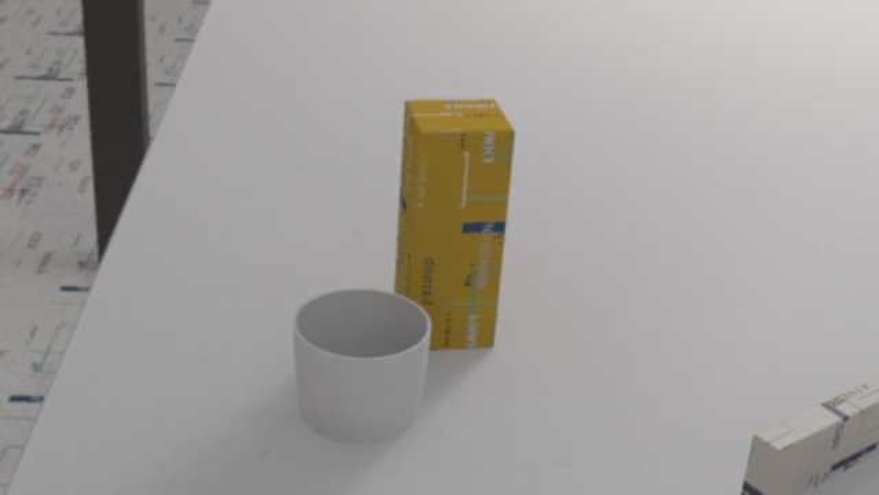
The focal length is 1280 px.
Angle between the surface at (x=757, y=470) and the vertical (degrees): 0
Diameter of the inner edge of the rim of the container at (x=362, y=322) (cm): 6
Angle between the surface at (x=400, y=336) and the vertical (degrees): 4
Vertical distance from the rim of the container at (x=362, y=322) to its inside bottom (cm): 4
